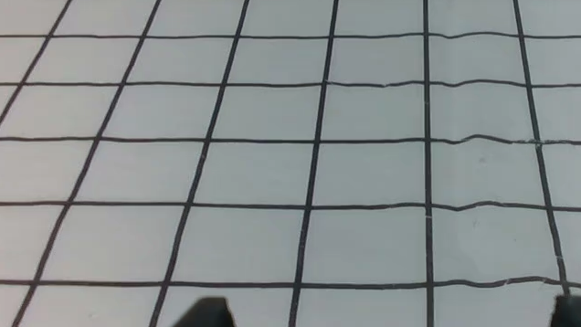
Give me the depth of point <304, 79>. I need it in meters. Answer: 0.389m
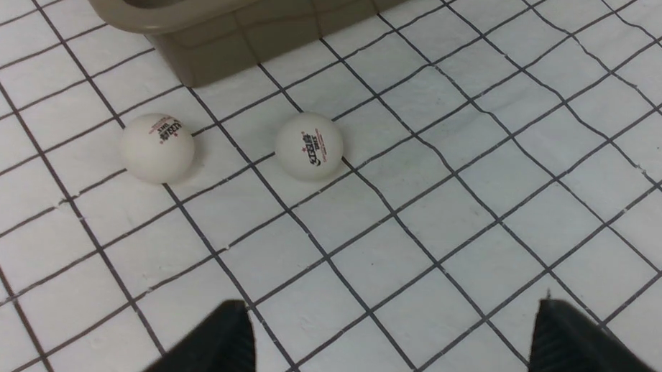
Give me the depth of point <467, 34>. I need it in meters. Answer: 0.460m
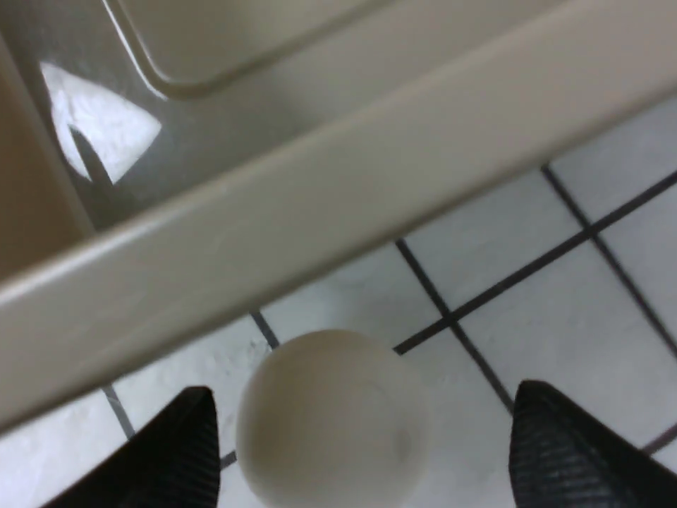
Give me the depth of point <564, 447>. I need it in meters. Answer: 0.092m
